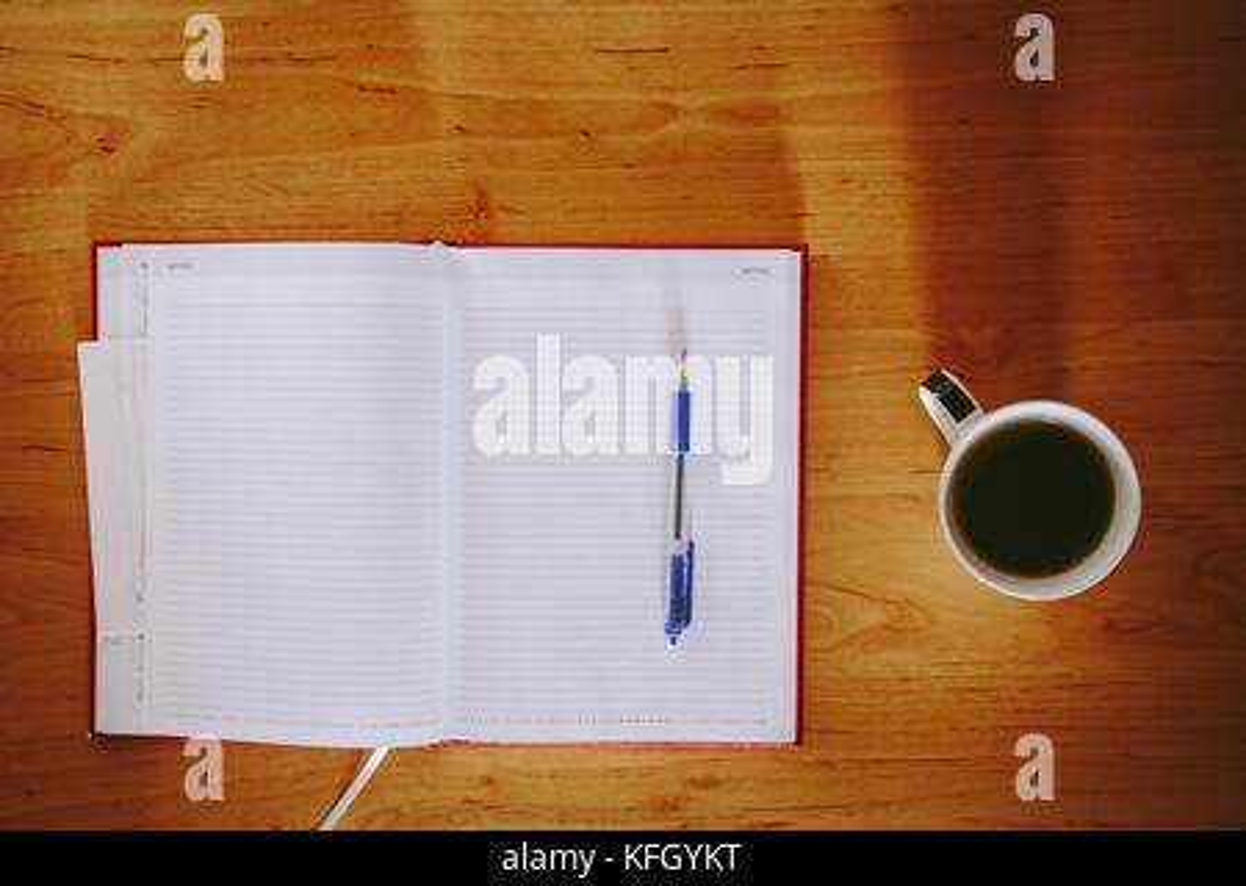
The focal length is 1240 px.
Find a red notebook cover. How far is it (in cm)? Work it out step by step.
Pixel: (541, 245)
Endpoints: (87, 571), (801, 466)
Apparent size = sqrt((801 - 87)^2 + (571 - 466)^2) = 722 px
Actual size: about 32.0 cm
Depth = focal length * actual size / apparent size = 1240 * 32.0 / 722 = 55.0 cm
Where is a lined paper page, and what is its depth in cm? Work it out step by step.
Pixel: (297, 494)
Endpoints: (297, 250), (297, 743)
Apparent size = 743 - 250 = 493 px
Actual size: about 21.5 cm
Depth = focal length * actual size / apparent size = 1240 * 21.5 / 493 = 54.1 cm
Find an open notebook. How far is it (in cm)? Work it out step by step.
Pixel: (441, 494)
Endpoints: (92, 488), (796, 494)
Apparent size = sqrt((796 - 92)^2 + (494 - 488)^2) = 704 px
Actual size: about 31.1 cm
Depth = focal length * actual size / apparent size = 1240 * 31.1 / 704 = 54.8 cm
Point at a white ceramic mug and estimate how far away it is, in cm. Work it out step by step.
Pixel: (978, 430)
Endpoints: (928, 377), (1111, 568)
Apparent size = sqrt((1111 - 928)^2 + (568 - 377)^2) = 265 px
Actual size: about 10.4 cm
Depth = focal length * actual size / apparent size = 1240 * 10.4 / 265 = 48.7 cm
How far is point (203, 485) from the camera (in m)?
0.547
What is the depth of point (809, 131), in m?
0.547
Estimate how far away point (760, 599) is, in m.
0.550
